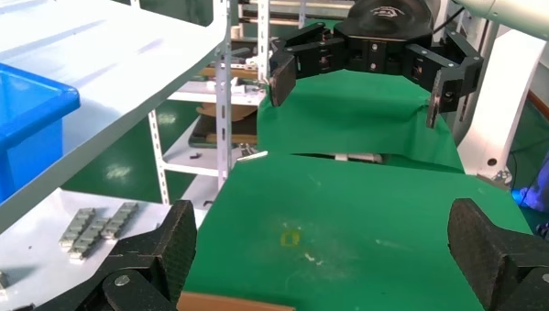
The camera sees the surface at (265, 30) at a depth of 57.2 in.
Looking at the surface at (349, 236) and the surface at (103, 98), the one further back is the surface at (349, 236).
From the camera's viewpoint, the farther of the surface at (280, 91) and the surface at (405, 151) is the surface at (405, 151).
